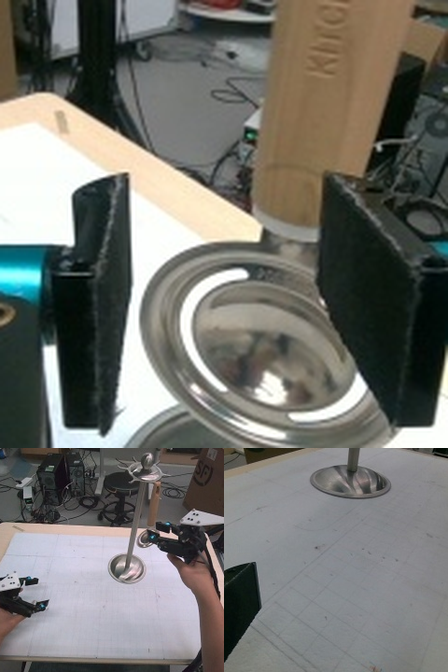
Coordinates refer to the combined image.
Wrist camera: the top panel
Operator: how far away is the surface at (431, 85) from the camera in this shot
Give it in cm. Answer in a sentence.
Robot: The z-distance from the camera to the surface at (431, 85) is 169.3 centimetres.
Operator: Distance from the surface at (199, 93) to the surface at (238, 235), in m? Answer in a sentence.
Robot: The vector from the surface at (238, 235) to the surface at (199, 93) has a length of 1.819 metres.
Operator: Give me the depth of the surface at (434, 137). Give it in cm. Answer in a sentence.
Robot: From the viewpoint of this photo, the surface at (434, 137) is 168.9 centimetres away.
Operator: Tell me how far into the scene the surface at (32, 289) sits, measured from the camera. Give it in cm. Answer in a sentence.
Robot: Looking through the camera, the surface at (32, 289) is about 7.7 centimetres away.
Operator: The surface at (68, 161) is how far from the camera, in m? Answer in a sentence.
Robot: The surface at (68, 161) lies at roughly 0.619 metres from the camera.
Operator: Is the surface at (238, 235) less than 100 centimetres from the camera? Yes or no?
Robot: yes
